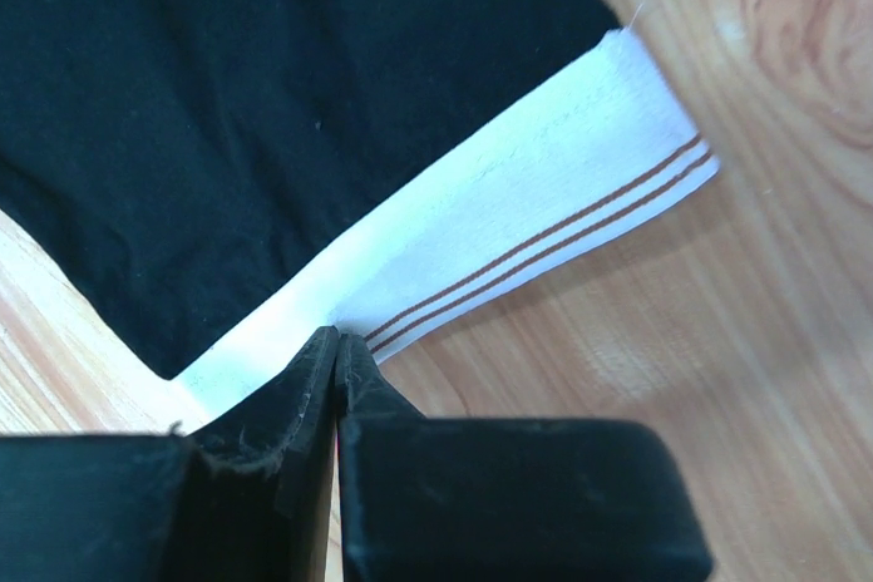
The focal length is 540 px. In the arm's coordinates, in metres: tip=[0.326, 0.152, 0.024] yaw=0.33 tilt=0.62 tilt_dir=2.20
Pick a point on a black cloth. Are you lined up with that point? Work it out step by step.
Black cloth: at (186, 121)
Going straight down, the gripper lands at: (347, 328)
Offset right in the picture ≈ -0.045 m
Offset up in the picture ≈ 0.059 m
Picture right, in the arm's axes = (cos(yaw), sin(yaw)) = (cos(0.33), sin(0.33)) = (0.946, 0.324)
Picture up, in the arm's axes = (-sin(yaw), cos(yaw)) = (-0.324, 0.946)
Move = offset right × picture right + offset up × picture up = -0.045 × (0.946, 0.324) + 0.059 × (-0.324, 0.946) = (-0.062, 0.041) m
New position = tip + move = (0.326, 0.152) + (-0.062, 0.041) = (0.264, 0.193) m
Length of the move = √((-0.062)² + 0.041²) = 0.074 m
Lined up (within 0.02 m)? 0.074 ≥ 0.02, so no
